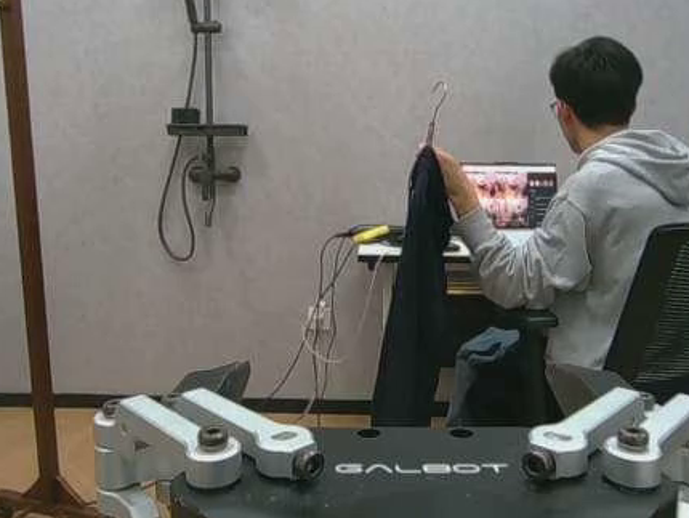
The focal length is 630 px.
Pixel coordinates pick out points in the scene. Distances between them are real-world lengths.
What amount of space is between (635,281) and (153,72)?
188.1 centimetres

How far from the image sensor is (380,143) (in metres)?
2.280

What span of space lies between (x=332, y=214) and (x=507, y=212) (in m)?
0.641

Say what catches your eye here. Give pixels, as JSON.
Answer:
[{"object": "metal hook", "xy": [439, 103]}]

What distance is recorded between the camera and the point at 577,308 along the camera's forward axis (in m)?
1.301

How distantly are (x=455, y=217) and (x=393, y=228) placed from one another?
71.9 cm

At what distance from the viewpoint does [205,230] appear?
2396 mm

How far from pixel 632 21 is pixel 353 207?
46.58 inches

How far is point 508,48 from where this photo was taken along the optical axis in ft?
7.149

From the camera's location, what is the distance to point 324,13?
221.3 centimetres

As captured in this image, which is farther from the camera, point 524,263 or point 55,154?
point 55,154

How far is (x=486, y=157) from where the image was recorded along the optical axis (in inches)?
88.80

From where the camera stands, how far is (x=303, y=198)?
234.1 cm

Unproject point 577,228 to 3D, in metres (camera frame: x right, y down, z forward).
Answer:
(0.467, -0.061, 1.240)

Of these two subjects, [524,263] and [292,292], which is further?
[292,292]

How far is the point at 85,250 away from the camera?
2449 mm

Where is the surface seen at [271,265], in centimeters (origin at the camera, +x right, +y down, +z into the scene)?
(-27.1, 2.3, 239.6)

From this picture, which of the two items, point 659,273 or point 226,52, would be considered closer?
point 659,273
